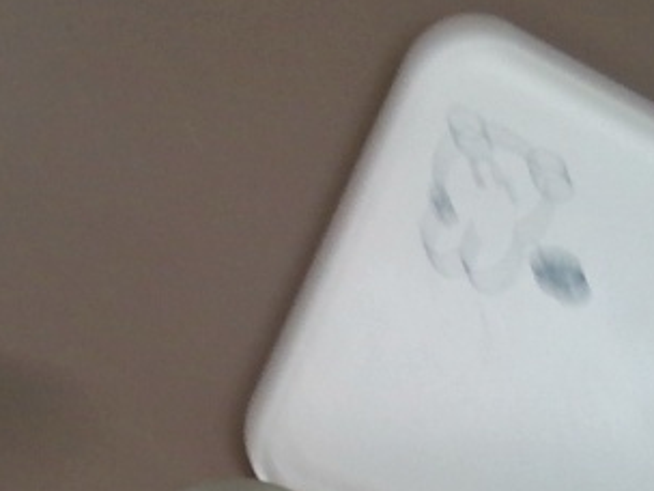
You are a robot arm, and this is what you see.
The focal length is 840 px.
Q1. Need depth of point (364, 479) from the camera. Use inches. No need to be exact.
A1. About 14in

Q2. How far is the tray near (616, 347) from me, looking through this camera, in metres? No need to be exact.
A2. About 0.38m

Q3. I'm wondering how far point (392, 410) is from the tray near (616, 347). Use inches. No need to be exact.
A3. About 4in

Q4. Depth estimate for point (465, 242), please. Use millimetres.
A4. About 364mm

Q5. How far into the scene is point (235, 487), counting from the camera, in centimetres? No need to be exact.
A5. About 17cm

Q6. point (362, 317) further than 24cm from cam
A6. Yes

